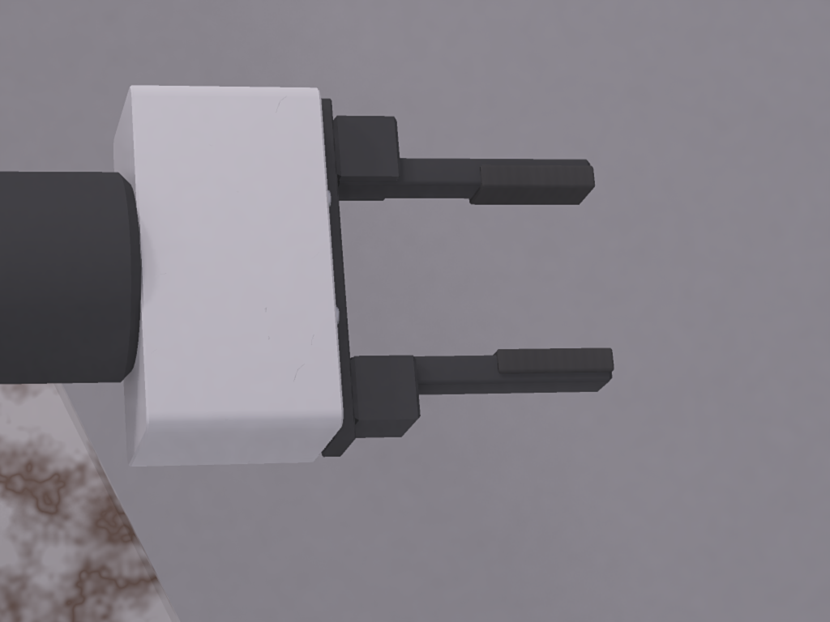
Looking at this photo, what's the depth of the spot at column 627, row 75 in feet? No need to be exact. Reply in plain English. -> Along the camera's viewing axis, the spot at column 627, row 75 is 6 feet out.
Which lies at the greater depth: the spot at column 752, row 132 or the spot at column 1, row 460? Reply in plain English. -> Of the spot at column 752, row 132 and the spot at column 1, row 460, the more distant from the viewpoint is the spot at column 752, row 132.
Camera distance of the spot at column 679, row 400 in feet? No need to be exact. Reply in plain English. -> The distance from the camera to the spot at column 679, row 400 comes out to 5 feet.
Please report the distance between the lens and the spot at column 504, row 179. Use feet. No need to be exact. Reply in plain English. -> The spot at column 504, row 179 is at a depth of 2 feet.
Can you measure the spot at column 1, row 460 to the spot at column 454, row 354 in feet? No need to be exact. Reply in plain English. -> The segment joining the spot at column 1, row 460 and the spot at column 454, row 354 has a length of 3 feet.
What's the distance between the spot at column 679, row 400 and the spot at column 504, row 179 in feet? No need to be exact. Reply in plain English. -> distance from the spot at column 679, row 400 to the spot at column 504, row 179 is roughly 3 feet
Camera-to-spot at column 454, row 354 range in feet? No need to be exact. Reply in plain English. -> The picture puts the spot at column 454, row 354 at a depth of 5 feet.
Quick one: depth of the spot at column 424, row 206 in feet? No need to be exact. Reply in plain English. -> The spot at column 424, row 206 appears at a camera distance of 5 feet.
